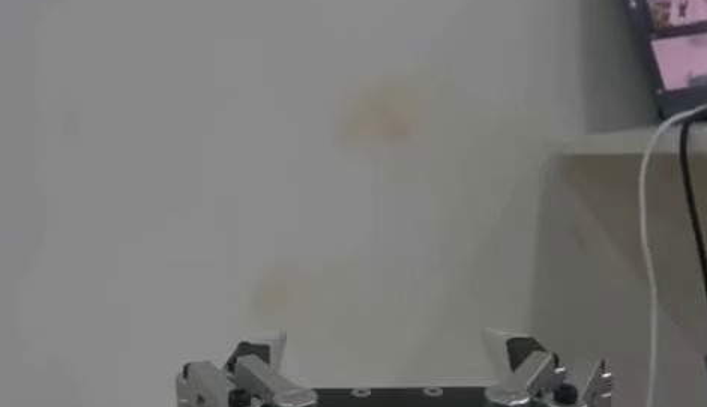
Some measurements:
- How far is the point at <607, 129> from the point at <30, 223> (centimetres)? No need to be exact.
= 67
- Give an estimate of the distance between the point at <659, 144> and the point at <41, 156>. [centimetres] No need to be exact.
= 60
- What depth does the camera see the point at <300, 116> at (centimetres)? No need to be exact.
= 56
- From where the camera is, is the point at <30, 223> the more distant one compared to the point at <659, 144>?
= Yep
